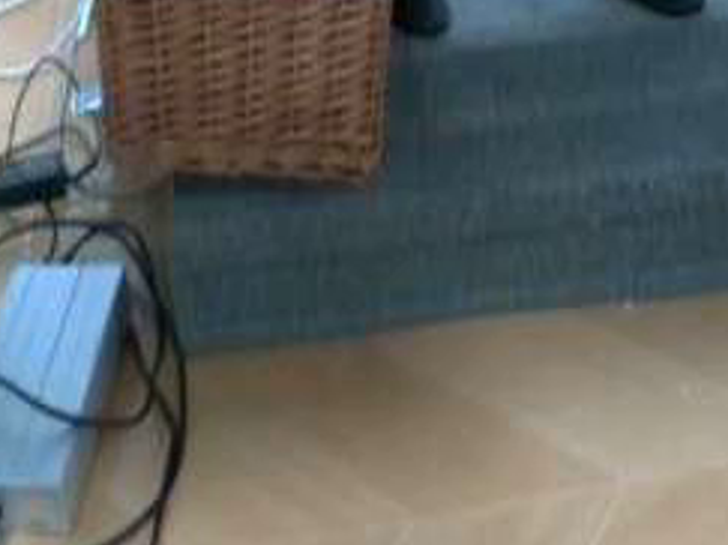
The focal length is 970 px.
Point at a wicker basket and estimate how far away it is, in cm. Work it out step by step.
Location: (241, 67)
Edge pixels: (102, 65), (386, 77)
Apparent size = sqrt((386 - 102)^2 + (77 - 65)^2) = 284 px
Actual size ≈ 29.2 cm
Distance from the camera = focal length * actual size / apparent size = 970 * 29.2 / 284 = 99.7 cm
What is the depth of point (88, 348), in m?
1.006
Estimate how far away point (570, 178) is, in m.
1.017
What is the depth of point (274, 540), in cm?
88.4
